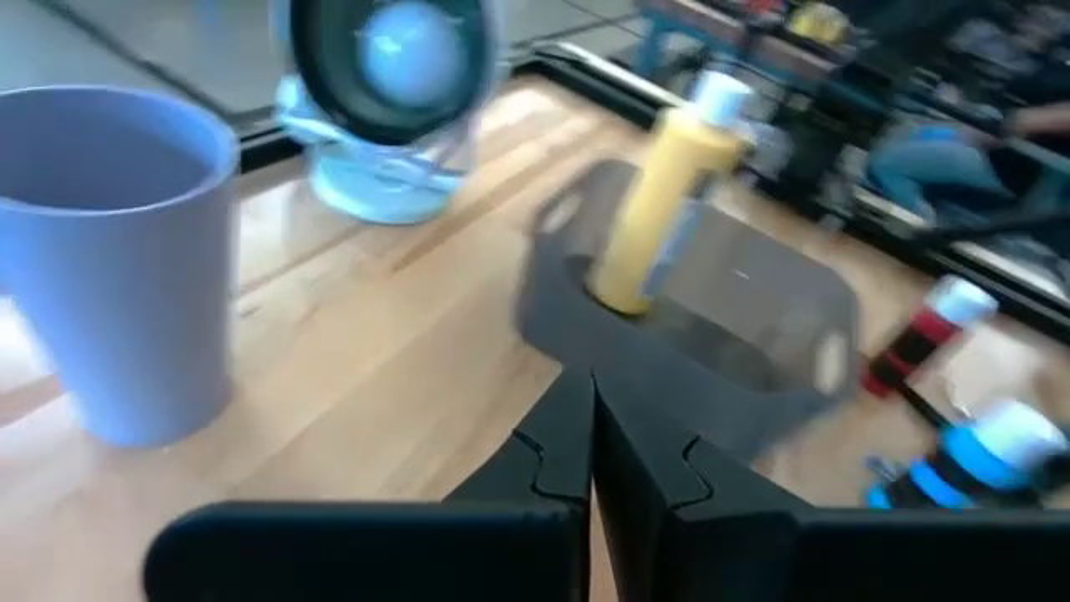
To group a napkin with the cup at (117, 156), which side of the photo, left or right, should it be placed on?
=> Left
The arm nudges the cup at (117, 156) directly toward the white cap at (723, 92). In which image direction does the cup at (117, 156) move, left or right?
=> Right
